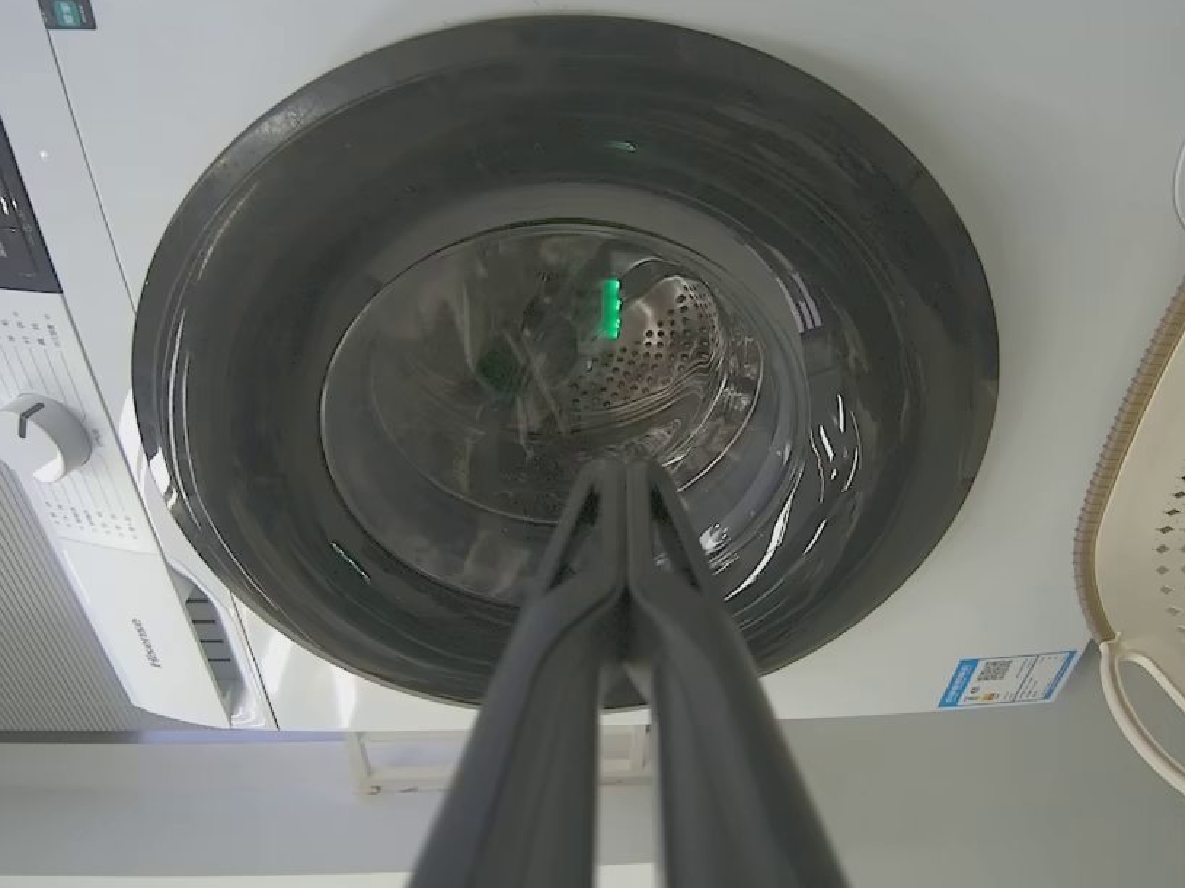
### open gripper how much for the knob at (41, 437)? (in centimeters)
5.0 centimeters

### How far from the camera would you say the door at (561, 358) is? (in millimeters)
451 millimeters

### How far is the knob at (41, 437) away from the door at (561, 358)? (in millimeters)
298 millimeters

